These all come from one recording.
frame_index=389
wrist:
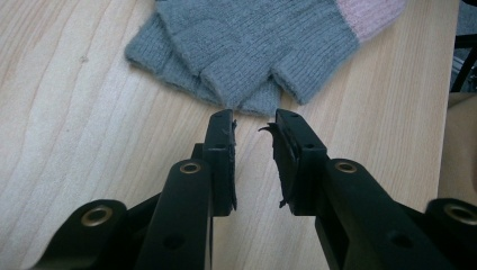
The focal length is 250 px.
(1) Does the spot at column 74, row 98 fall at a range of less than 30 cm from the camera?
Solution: Yes.
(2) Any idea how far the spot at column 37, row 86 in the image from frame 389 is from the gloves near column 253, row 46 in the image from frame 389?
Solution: 12.0 cm.
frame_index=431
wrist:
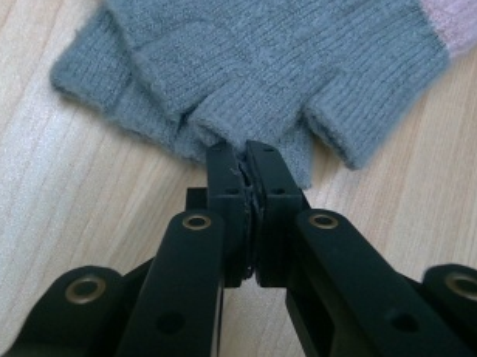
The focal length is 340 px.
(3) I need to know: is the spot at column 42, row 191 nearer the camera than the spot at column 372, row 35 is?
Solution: Yes.
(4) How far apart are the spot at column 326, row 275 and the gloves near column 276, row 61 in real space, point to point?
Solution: 7.9 cm.
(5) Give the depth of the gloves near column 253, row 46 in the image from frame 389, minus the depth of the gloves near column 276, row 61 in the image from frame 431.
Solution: 3.2 cm.
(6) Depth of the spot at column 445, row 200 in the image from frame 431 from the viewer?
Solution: 13.8 cm.
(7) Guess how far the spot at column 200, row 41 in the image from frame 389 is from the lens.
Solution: 14.2 cm.
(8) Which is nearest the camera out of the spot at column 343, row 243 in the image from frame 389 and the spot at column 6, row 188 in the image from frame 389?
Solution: The spot at column 343, row 243 in the image from frame 389.
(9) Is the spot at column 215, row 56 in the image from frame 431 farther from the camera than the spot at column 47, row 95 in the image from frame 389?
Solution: No.
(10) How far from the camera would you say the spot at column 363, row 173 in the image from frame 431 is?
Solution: 13.1 cm.
